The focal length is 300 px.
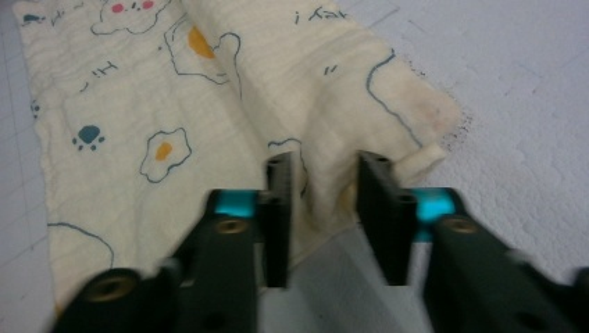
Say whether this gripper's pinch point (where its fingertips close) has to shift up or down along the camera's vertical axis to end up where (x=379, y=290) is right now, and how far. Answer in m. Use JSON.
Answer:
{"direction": "down", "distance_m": 0.036}

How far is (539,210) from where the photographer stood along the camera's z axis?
0.10m

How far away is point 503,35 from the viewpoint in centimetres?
13.8

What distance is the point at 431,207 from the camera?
0.235 feet

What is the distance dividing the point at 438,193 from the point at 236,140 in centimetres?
9.3

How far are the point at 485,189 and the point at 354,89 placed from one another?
2.37 inches

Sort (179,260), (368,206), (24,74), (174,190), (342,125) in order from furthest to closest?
(24,74)
(174,190)
(342,125)
(368,206)
(179,260)

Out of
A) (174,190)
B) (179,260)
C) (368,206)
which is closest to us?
(179,260)

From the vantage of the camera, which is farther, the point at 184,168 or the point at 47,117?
the point at 47,117

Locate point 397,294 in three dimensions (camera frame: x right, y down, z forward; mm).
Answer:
(35, 43, 100)

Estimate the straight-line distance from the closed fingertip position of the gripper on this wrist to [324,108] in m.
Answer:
0.03

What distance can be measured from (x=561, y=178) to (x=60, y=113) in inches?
9.67

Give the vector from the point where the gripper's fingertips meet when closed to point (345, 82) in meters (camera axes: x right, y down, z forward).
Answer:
(0.011, -0.039, 0.005)

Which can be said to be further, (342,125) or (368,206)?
(342,125)

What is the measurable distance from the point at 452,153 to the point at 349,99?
0.04 metres

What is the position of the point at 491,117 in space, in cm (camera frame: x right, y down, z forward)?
(8.0, -2.0, 12.2)

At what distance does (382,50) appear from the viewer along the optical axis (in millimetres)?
131

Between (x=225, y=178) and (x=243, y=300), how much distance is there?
0.08m

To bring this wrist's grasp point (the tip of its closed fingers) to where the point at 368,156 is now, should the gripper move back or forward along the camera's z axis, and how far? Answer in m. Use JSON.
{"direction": "back", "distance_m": 0.020}

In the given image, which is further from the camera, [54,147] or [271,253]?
[54,147]

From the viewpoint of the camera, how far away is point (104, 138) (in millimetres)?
160

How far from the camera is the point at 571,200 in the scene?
0.336ft

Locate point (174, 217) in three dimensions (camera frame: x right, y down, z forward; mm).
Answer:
(-52, 22, 130)

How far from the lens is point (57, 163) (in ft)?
0.52

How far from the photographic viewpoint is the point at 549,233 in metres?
0.10

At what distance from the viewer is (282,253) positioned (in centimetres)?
7.2

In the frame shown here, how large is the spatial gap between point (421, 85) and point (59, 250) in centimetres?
17.2
